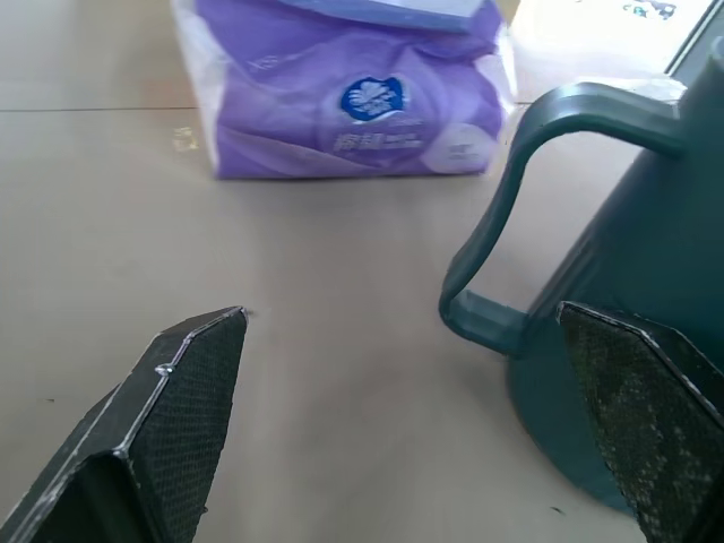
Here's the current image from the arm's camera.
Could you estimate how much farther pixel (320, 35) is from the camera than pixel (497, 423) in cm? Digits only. 2.2
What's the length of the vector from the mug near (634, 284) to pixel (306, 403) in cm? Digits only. 8.5
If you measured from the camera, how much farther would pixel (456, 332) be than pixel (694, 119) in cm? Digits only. 4.1
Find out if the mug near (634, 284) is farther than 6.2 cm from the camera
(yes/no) Yes
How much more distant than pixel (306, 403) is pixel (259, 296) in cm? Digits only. 2.6
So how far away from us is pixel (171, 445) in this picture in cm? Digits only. 6.4
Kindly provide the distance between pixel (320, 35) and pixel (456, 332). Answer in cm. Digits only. 11.1
